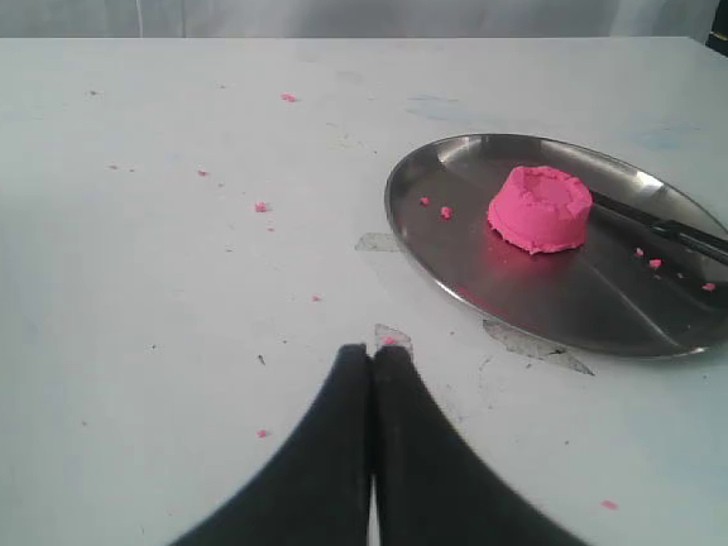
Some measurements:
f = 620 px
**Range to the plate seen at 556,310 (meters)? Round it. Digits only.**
0.40

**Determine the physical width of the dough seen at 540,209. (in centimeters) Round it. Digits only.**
7

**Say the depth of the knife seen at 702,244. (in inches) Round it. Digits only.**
17

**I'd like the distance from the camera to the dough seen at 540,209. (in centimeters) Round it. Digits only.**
42

